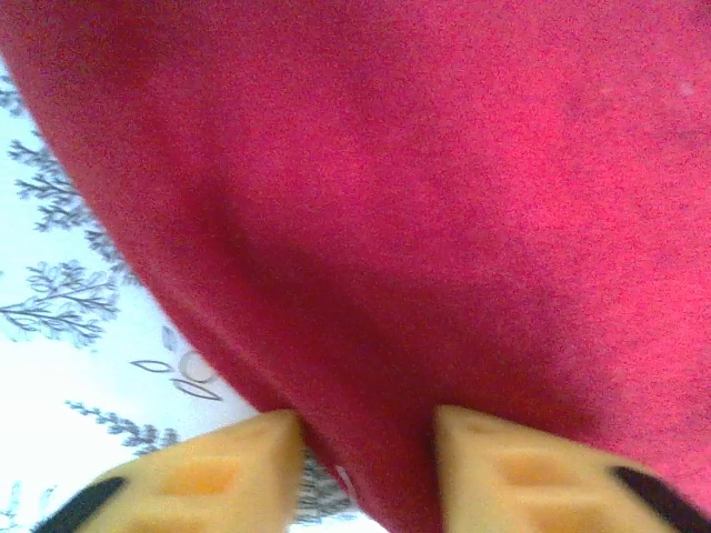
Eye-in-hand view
Compute the displacement from the fingertips to the red cloth located at 398,208 in the end-effector frame. Give it in cm. Answer: Seen from the gripper's frame, the fingertips reach the red cloth located at 398,208 by moving 0.6 centimetres right, 4.4 centimetres up and 1.5 centimetres forward.
